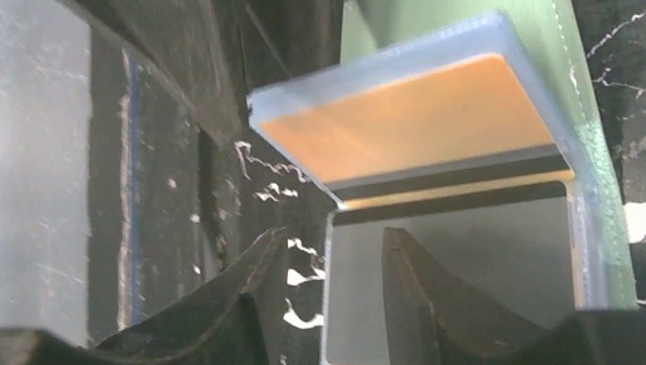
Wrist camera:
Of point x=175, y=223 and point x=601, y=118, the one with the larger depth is point x=175, y=223.
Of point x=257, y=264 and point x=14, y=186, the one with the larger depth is point x=14, y=186.
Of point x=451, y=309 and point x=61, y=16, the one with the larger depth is point x=61, y=16.
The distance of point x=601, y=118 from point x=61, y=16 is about forty centimetres.
